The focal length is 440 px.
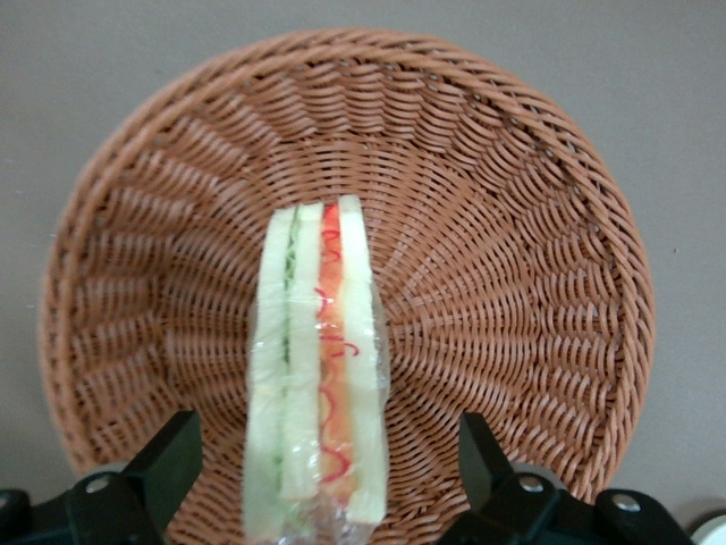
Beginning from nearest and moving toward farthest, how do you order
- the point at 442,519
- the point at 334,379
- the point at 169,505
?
the point at 169,505, the point at 334,379, the point at 442,519

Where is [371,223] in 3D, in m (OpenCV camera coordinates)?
(0.003, -0.030, 0.242)

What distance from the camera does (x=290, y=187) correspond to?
0.237m

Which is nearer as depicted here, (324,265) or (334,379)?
(334,379)

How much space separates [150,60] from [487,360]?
9.90 inches

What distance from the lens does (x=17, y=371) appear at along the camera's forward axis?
25.4 cm

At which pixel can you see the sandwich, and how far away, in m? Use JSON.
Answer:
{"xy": [318, 374], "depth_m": 0.161}

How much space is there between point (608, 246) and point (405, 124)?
11.7cm

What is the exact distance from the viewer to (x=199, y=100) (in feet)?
0.634

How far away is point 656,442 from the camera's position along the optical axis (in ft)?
0.924

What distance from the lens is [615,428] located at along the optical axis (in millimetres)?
214

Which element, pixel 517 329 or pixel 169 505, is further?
pixel 517 329

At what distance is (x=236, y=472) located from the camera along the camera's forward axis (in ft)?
0.834

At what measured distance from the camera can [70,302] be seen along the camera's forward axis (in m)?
0.204

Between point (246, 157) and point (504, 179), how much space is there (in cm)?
13.7

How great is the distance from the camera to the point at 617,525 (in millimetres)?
90

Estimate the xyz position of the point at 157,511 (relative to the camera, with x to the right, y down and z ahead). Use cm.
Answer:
(-5.6, 6.2, 11.7)

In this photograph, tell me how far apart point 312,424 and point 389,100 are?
0.506ft
